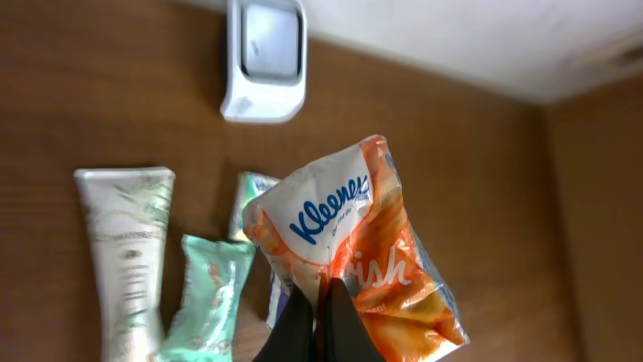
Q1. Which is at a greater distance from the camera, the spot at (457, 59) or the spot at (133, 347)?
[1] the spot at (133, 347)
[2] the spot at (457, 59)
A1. [2]

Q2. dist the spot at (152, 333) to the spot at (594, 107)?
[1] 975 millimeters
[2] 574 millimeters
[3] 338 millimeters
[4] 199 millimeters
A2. [1]

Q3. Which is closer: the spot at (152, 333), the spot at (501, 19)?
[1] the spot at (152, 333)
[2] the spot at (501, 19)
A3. [1]

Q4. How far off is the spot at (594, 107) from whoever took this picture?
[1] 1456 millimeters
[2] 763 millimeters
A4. [2]

